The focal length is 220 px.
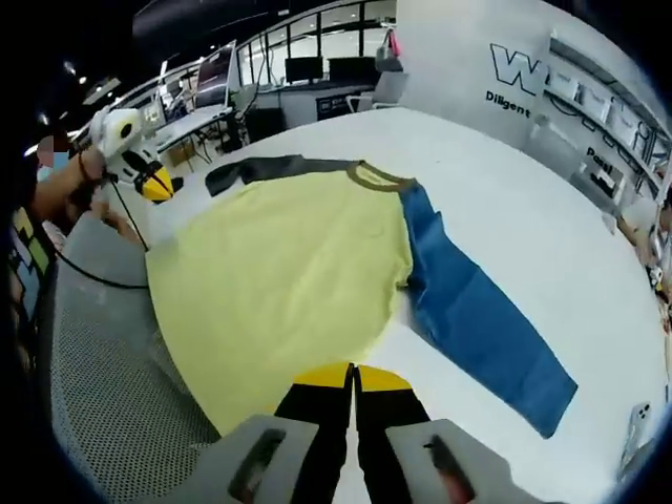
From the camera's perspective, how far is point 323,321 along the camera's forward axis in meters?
0.21

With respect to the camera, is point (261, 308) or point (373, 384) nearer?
point (373, 384)

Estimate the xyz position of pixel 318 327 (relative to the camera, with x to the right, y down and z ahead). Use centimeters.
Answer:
(-2.9, 6.3, 20.9)

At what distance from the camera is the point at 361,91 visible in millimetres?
1933

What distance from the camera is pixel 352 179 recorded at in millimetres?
382

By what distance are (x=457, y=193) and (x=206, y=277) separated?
434 millimetres

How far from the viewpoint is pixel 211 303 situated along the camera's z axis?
0.22 metres

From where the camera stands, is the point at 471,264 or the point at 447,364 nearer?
the point at 447,364

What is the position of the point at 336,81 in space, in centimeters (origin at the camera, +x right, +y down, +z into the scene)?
(-16.5, -244.4, 225.1)

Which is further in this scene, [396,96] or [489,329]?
[396,96]

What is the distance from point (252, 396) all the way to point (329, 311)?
0.377 feet

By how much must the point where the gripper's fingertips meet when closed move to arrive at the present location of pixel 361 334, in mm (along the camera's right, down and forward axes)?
(1, 13, 76)

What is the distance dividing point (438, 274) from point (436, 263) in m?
0.02

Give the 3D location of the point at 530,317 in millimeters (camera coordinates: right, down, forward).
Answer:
(232, 70, 207)

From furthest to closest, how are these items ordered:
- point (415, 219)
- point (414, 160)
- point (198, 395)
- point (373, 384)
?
point (414, 160) → point (415, 219) → point (198, 395) → point (373, 384)

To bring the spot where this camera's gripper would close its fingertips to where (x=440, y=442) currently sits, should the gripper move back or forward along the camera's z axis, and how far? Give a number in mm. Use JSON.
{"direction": "back", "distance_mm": 83}

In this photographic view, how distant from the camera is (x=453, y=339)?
0.651 feet

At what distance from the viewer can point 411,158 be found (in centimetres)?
46.1

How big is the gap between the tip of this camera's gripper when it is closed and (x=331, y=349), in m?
0.08

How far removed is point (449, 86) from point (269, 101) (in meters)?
2.13

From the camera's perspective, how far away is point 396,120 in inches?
28.08

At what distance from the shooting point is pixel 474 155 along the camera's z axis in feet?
1.70

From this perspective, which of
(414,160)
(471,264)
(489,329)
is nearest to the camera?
(489,329)

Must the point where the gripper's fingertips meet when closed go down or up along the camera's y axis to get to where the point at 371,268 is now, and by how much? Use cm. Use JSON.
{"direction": "up", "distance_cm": 4.9}

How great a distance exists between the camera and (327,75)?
286.9 cm

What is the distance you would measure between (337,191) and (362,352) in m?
0.26

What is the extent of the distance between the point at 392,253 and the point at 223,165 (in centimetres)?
44.7
